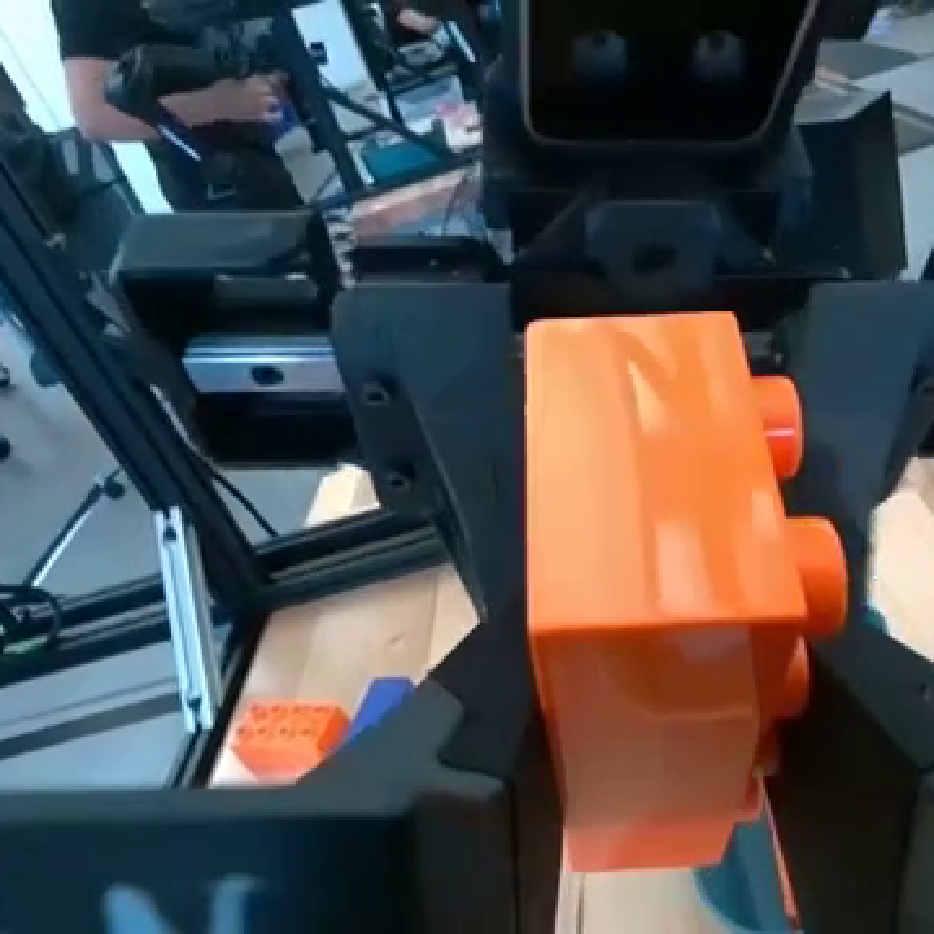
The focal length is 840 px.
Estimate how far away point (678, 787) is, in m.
0.084
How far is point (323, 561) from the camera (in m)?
0.633
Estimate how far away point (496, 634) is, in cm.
8.1
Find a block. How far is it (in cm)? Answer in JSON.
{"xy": [652, 623], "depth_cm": 6.9}
